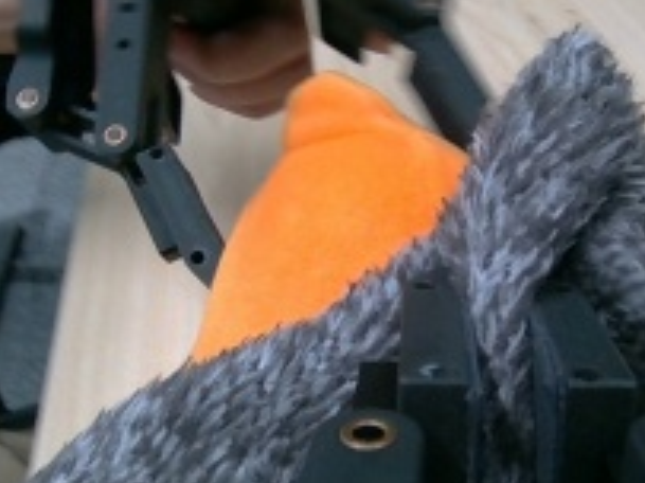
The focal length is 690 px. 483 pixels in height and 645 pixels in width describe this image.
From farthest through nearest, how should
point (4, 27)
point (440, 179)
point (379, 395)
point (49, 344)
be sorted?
point (49, 344)
point (4, 27)
point (440, 179)
point (379, 395)

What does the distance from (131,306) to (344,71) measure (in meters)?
0.187

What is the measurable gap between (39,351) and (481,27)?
1065 mm

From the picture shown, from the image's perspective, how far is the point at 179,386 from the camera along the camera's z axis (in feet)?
0.337

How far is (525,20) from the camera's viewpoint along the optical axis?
1.338ft

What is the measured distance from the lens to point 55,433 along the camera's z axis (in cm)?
25.9

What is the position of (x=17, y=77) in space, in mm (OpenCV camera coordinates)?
(-70, -38, 172)

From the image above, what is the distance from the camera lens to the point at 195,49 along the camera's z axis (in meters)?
0.213

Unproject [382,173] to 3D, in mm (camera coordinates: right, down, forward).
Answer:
(12, -13, 130)

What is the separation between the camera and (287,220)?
13.0 cm

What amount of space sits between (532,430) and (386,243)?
5.1 cm

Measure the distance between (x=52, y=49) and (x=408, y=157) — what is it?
94mm

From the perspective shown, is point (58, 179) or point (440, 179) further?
point (58, 179)

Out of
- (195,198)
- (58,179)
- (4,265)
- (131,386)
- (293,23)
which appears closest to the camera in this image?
(195,198)

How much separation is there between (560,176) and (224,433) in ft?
0.185

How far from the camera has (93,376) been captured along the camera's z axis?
27.5 centimetres

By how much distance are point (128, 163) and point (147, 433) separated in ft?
0.281

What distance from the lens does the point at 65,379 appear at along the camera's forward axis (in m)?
0.276

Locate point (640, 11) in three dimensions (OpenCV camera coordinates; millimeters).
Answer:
(187, -136, 391)

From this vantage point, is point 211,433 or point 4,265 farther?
point 4,265

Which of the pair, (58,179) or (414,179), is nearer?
(414,179)

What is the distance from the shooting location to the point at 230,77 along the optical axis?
22.0cm

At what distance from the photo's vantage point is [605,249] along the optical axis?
8.8cm
